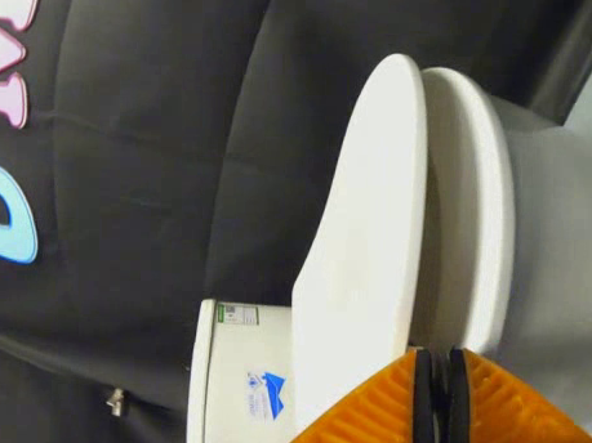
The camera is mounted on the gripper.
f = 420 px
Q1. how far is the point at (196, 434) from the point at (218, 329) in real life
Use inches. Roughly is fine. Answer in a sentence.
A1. A string stretched from the point at (218, 329) to the point at (196, 434) would measure 8 inches.

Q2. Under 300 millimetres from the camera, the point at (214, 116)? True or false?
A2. false

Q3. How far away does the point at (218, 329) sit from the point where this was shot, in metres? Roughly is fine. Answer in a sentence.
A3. The estimated depth of the point at (218, 329) from the camera is 0.61 metres.

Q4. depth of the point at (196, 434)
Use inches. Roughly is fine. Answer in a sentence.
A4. Measured from the camera, the point at (196, 434) is 17 inches away.

